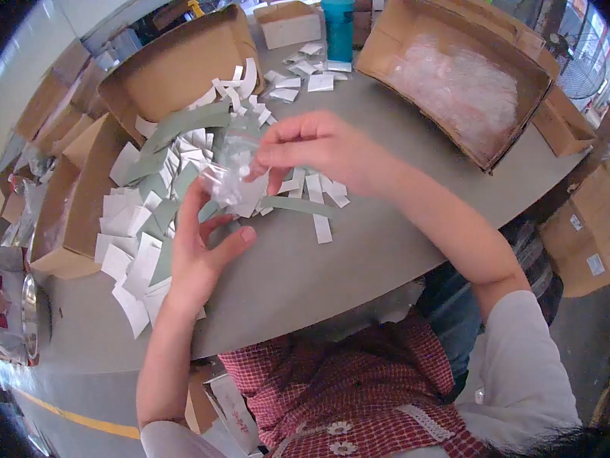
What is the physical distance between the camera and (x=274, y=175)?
0.792 ft

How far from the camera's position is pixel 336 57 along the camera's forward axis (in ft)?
1.411

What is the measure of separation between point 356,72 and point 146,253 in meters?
0.532

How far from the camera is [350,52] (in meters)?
0.421

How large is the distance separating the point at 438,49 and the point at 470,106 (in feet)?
0.443

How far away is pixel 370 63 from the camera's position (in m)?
0.354

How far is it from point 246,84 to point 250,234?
1.215 ft

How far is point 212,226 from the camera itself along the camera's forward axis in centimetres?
30.3

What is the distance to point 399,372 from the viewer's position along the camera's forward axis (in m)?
0.345

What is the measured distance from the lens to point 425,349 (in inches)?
14.34

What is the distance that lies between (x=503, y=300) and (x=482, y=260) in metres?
0.057

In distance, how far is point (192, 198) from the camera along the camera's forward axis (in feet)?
0.746

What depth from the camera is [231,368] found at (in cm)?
39.7

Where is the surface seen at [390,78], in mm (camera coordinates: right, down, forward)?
(169, -304, 378)

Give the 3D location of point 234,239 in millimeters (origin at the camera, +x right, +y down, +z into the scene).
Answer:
(-76, 11, 247)

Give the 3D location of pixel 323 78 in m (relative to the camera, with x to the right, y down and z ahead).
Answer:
(0.036, -0.308, 0.407)
